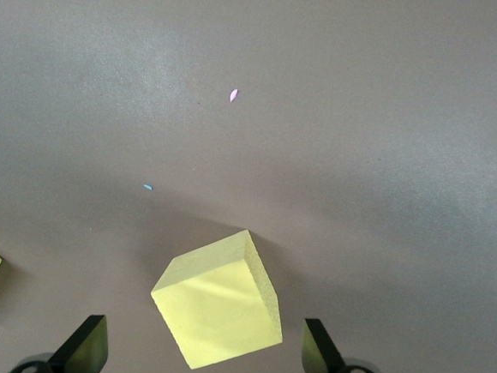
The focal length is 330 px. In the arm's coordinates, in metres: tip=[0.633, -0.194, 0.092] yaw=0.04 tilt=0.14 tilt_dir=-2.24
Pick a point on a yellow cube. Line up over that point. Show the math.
Yellow cube: pixel (218, 297)
Going straight down, the gripper lands at: (215, 299)
Error right in the image: about 0.001 m
Error up in the image: about 0.001 m
Image right, in the arm's axes = (cos(yaw), sin(yaw)) = (cos(0.04), sin(0.04)) = (0.999, 0.040)
Image up, in the arm's axes = (-sin(yaw), cos(yaw)) = (-0.040, 0.999)
Move = error right * image right + error up * image up = 0.001 * (0.999, 0.040) + 0.001 * (-0.040, 0.999) = (0.001, 0.001) m
Target = tip + move = (0.633, -0.194) + (0.001, 0.001) = (0.634, -0.193) m
Distance to move = sqrt(0.001^2 + 0.001^2) = 0.001 m
Lined up to begin with (within 0.02 m)? 0.001 < 0.02, so yes
